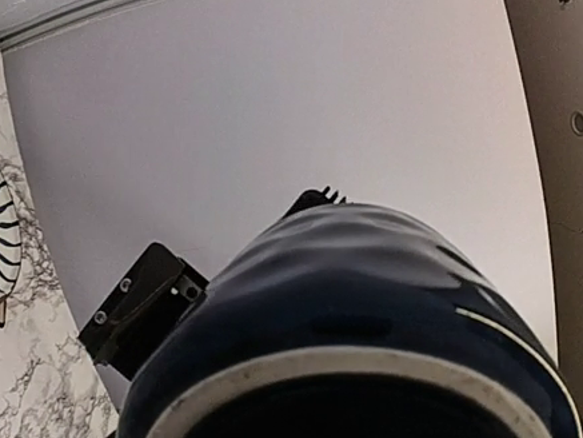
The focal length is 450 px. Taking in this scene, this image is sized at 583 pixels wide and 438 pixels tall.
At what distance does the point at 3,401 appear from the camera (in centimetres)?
45.3

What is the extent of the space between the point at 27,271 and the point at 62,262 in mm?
130

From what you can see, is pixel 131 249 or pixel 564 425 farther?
pixel 131 249

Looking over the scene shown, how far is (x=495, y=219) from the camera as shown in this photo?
0.817m

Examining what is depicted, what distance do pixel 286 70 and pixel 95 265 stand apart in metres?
0.478

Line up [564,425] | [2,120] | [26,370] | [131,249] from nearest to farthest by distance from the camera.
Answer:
[564,425], [26,370], [2,120], [131,249]

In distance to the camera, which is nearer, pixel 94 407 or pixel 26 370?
pixel 26 370

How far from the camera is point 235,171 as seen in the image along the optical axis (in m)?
0.756

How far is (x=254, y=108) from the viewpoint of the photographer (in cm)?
74.2

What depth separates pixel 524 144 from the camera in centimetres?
79.9

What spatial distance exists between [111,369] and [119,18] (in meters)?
0.627

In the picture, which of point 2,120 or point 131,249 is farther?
point 131,249

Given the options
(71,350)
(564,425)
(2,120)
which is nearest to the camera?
(564,425)

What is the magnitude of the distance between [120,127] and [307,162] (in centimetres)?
32.9

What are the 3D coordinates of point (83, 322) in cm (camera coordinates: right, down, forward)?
(-38.9, 19.2, 76.5)

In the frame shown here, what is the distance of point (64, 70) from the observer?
699 mm

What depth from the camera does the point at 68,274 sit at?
0.752 metres

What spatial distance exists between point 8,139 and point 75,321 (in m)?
0.344

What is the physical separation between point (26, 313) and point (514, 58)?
37.92 inches

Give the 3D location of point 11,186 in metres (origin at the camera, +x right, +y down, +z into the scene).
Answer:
(-0.449, -0.046, 0.627)

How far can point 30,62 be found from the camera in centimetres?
68.8

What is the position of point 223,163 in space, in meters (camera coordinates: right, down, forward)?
(-0.115, -0.092, 0.752)

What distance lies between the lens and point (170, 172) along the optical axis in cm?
74.6
